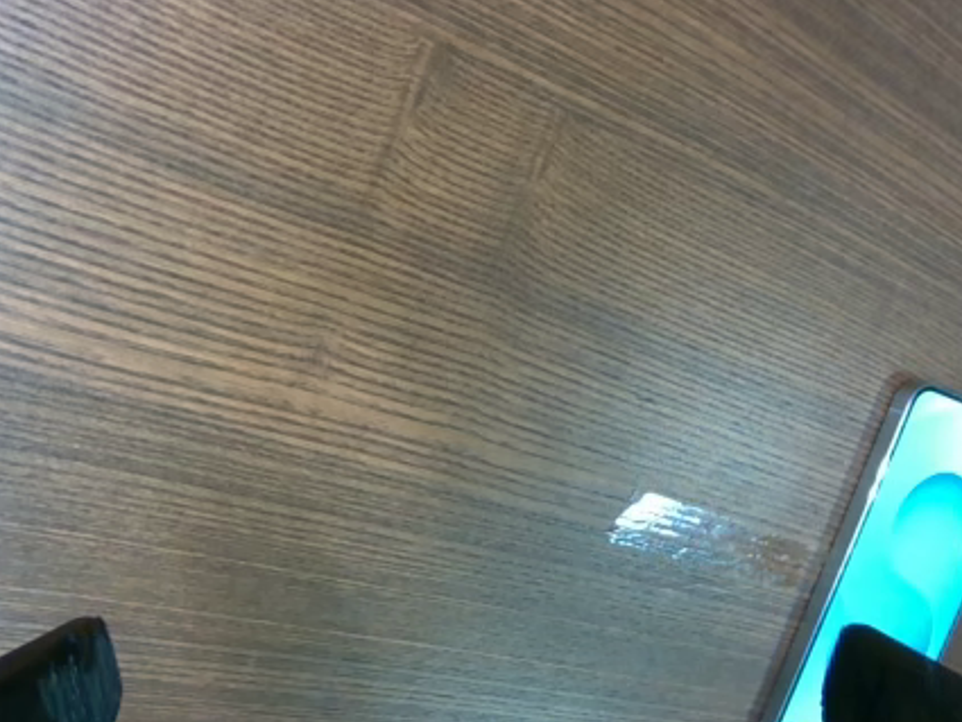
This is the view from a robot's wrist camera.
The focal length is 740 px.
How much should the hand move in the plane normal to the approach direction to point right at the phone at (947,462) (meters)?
Right by 0.164 m / down by 0.061 m
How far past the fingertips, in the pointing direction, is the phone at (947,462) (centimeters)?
15.1 cm
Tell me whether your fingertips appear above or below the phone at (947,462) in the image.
Below
